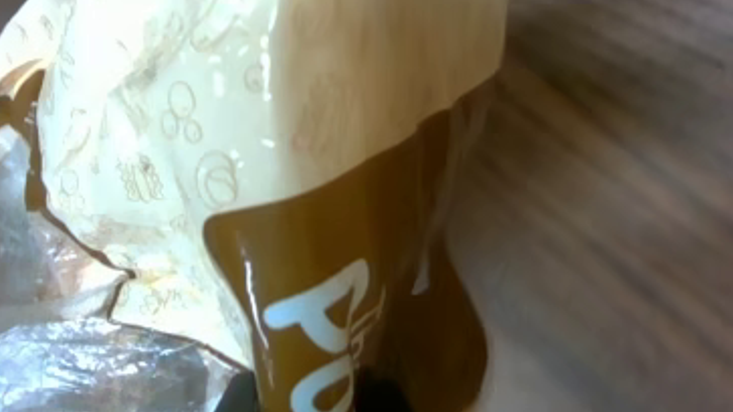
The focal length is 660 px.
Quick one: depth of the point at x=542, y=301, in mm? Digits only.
231
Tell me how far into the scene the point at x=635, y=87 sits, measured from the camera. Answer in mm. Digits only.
211
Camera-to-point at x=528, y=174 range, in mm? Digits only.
228
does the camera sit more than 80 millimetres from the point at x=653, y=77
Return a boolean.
true
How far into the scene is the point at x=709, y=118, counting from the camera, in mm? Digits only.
202
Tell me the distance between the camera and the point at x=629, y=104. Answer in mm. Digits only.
212
